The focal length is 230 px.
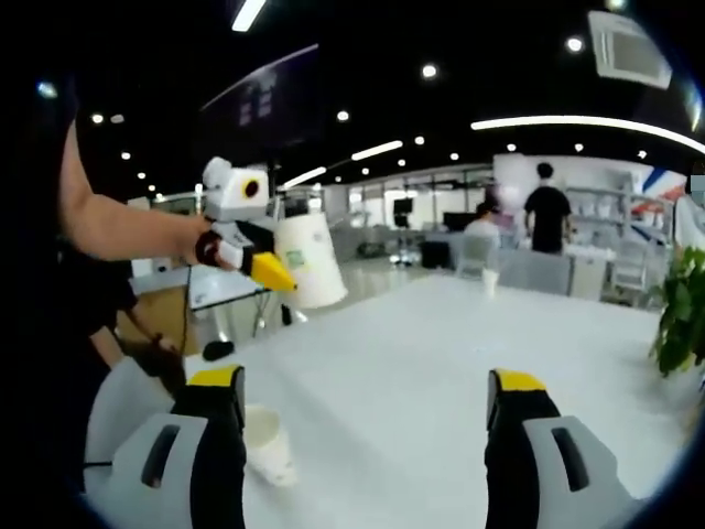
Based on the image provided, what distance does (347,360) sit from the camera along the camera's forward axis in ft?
1.660

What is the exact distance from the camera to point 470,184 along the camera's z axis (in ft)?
16.455

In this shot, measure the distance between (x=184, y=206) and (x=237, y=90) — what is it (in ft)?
19.918

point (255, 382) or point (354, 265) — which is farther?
point (354, 265)

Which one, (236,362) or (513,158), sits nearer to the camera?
(236,362)

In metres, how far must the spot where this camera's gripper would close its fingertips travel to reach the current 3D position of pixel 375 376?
0.360

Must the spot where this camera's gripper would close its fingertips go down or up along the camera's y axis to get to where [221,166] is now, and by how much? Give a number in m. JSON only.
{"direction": "up", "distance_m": 0.176}

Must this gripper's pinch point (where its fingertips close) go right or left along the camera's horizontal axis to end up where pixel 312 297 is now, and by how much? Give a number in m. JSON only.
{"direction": "left", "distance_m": 0.057}

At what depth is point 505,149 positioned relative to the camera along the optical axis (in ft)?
12.707

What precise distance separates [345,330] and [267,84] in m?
0.794

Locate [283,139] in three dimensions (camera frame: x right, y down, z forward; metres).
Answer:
(-0.217, -0.350, 0.537)

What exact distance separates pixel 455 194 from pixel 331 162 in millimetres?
3183

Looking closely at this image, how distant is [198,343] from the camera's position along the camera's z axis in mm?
1462

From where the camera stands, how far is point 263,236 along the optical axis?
27.3cm

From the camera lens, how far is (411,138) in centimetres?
393.5

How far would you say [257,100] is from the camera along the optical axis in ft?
1.725

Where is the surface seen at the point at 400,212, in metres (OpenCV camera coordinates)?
(0.778, -1.198, 4.815)

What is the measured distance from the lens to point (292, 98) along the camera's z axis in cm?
49.1

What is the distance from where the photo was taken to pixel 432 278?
1.181 meters

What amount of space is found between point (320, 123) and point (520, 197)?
10.102ft

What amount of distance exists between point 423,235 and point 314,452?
5.308 m

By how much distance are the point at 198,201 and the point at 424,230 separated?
19.387 feet

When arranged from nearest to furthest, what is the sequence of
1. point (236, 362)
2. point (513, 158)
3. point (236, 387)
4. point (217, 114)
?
1. point (236, 387)
2. point (236, 362)
3. point (217, 114)
4. point (513, 158)

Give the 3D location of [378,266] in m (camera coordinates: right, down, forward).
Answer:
(0.331, -0.057, 5.250)

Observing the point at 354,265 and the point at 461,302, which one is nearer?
the point at 461,302

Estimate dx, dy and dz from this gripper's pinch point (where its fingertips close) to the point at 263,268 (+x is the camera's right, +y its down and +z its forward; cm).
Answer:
(-10.3, -5.6, 7.4)

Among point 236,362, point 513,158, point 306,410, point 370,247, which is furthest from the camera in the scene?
point 370,247
